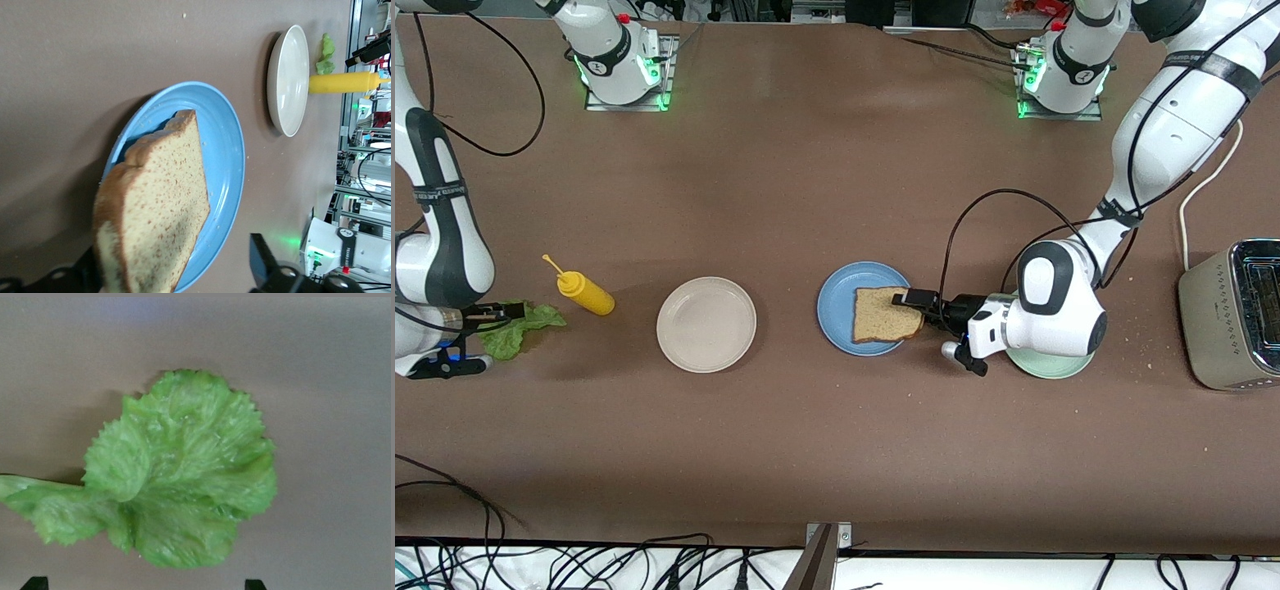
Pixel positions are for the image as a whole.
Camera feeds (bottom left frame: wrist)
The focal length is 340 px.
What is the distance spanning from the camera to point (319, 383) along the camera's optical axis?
0.187m

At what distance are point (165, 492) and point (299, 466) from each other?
0.276 feet

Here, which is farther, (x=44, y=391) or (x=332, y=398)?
(x=332, y=398)

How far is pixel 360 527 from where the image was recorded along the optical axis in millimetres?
240

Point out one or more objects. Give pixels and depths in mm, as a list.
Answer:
- lettuce [178,473]: 189 mm

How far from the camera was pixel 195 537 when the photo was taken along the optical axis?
7.72 inches

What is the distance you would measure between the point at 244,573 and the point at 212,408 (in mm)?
138

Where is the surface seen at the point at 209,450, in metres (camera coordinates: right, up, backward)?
(0.007, -0.004, -0.186)

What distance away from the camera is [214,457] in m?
0.188

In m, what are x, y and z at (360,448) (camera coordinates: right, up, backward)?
(0.100, -0.003, -0.210)

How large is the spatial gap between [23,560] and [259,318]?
0.213 metres

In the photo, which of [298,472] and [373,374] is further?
[298,472]

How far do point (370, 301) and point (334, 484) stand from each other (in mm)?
107

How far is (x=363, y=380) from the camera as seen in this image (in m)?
0.190

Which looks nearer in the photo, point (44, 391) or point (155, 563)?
point (44, 391)

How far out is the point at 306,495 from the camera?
8.72 inches

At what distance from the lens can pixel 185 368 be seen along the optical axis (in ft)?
0.573

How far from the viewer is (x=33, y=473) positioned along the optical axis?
190 mm
